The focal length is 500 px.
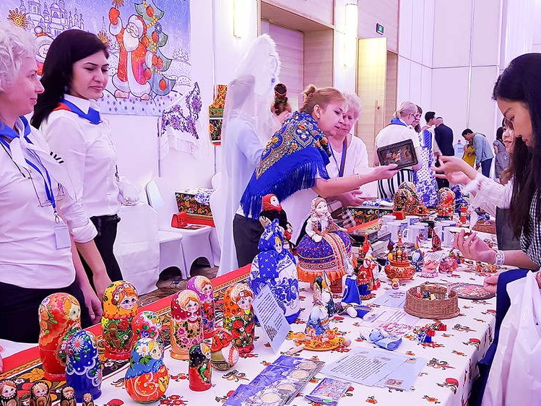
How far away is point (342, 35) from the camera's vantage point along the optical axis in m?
6.99

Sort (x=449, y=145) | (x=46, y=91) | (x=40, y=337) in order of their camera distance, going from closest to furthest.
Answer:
(x=40, y=337) < (x=46, y=91) < (x=449, y=145)

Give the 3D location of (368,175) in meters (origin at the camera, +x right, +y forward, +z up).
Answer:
(0.44, 2.21, 0.12)

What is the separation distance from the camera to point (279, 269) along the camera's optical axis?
4.42ft

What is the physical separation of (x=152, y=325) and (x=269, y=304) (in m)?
0.31

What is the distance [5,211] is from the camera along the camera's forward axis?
1.35 meters

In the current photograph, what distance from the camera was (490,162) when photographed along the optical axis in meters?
8.80

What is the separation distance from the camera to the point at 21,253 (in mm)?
1395

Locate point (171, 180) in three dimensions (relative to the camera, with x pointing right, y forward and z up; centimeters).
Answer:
(-94, 478, 22)

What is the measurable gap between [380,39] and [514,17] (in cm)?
531

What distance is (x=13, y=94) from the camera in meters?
1.35

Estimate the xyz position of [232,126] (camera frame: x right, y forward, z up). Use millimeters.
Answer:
(-201, 2694, 410)

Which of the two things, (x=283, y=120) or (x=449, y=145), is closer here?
(x=283, y=120)

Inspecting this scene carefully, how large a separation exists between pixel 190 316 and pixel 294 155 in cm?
105

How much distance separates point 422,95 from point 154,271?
27.0 ft

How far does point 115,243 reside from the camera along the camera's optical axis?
152 inches

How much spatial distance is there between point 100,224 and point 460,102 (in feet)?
33.4

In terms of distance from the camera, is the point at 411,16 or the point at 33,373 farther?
the point at 411,16

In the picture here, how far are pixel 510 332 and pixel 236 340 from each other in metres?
0.68

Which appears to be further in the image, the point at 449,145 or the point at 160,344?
the point at 449,145

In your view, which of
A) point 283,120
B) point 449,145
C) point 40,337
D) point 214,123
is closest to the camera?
point 40,337

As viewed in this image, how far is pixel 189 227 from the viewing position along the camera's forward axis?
186 inches

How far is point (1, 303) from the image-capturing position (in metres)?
1.40
